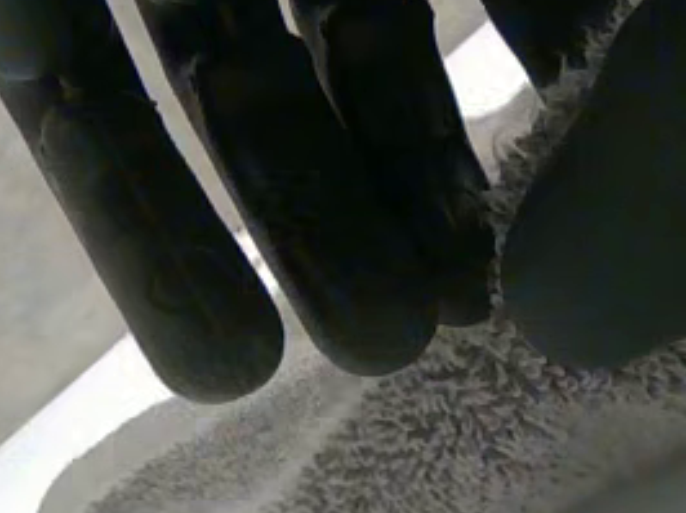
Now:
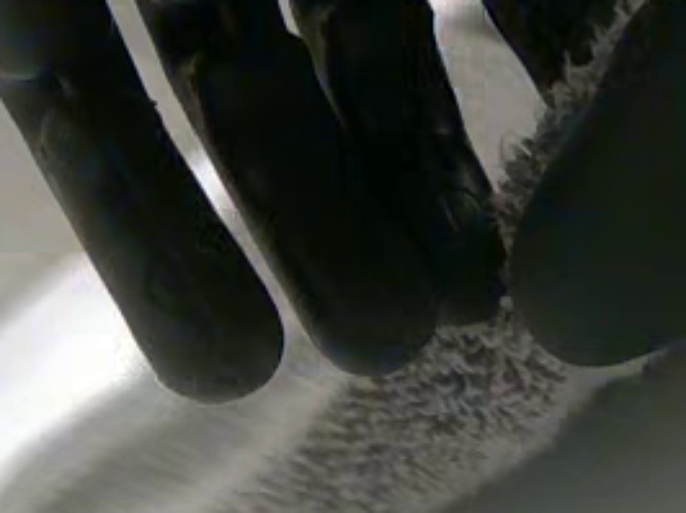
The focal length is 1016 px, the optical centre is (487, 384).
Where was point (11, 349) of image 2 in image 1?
[93, 399]
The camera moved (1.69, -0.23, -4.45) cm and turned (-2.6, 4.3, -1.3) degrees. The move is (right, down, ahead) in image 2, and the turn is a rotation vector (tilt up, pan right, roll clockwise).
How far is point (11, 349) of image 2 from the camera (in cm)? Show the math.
Match in image 1: (93, 399)
Lens distortion: small
Corrected for the turn = (93, 399) rotated by (2.6, -4.3, 1.3) degrees = (2, 342)
Parallax in x = 2 - 11 = -9 px, too small to triangulate
Estimated depth ≈ 61.5 cm
